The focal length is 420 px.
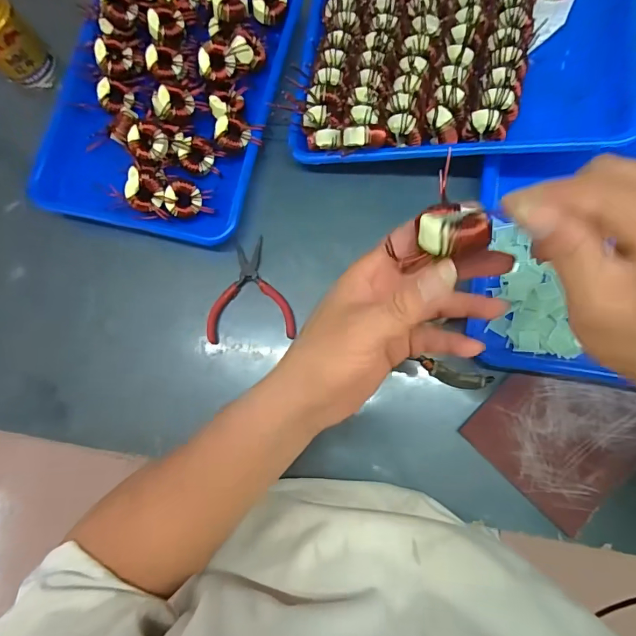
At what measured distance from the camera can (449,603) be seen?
292mm

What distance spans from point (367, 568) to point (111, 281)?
404 millimetres

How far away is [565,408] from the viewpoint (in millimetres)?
401

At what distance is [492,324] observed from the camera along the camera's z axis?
416 millimetres

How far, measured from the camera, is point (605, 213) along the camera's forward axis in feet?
0.630

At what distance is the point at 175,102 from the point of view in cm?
46.1

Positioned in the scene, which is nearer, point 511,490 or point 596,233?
point 596,233

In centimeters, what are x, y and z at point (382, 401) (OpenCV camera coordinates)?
(6.6, 8.6, 42.5)

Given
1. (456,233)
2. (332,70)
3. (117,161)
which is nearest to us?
(456,233)

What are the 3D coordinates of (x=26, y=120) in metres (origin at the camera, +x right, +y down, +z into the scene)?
(-0.381, -0.257, 0.554)

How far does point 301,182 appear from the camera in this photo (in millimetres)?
482

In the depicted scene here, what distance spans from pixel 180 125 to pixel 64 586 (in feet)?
1.446

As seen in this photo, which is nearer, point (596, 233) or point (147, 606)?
point (596, 233)

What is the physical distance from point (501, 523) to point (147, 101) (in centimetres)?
59.4

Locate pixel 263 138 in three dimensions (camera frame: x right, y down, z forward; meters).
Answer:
(-0.059, -0.196, 0.466)

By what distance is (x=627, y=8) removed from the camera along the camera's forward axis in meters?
0.424

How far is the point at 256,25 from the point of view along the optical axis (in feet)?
1.647

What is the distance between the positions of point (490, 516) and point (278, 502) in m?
0.205

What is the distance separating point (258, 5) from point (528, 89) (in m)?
0.310

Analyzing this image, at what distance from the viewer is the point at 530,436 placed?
402mm

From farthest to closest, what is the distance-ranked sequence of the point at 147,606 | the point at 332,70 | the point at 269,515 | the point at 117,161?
the point at 117,161 > the point at 332,70 > the point at 269,515 > the point at 147,606

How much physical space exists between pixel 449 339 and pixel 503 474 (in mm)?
197

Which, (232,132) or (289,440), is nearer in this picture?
(289,440)
